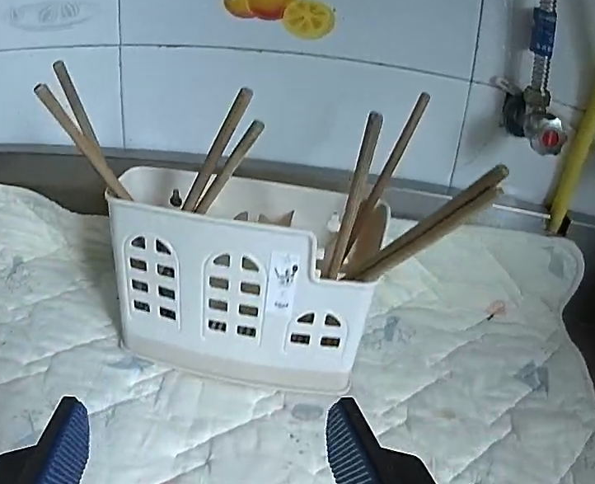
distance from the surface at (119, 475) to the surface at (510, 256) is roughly 407 millimetres
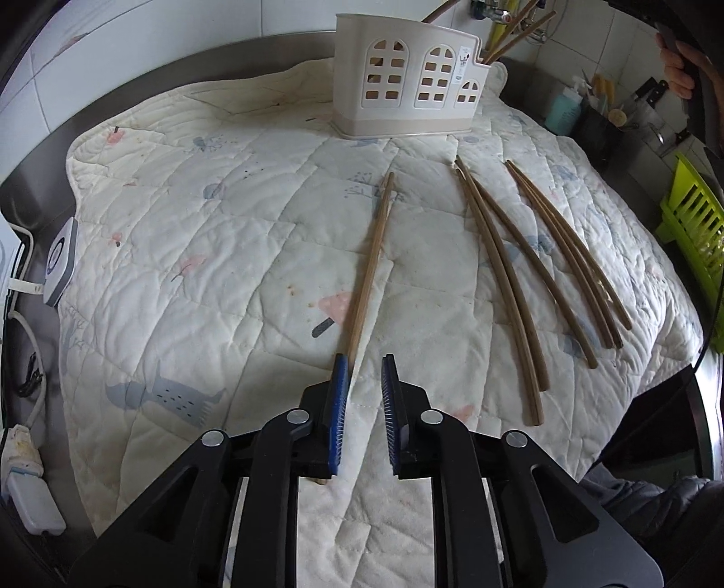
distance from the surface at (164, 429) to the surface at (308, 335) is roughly 104 millimetres
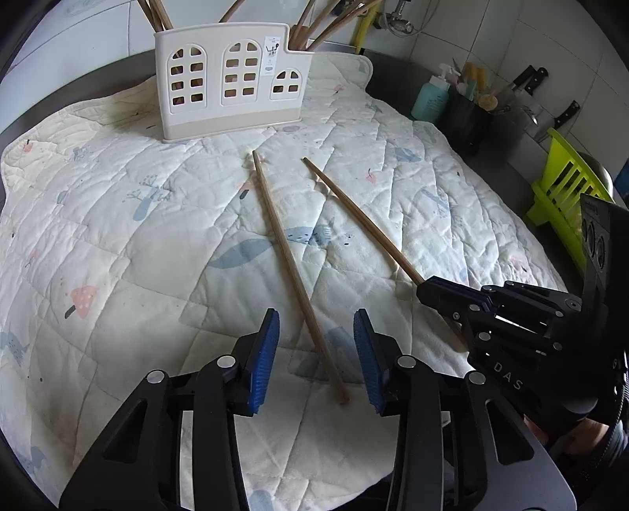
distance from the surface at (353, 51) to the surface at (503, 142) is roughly 518 millimetres
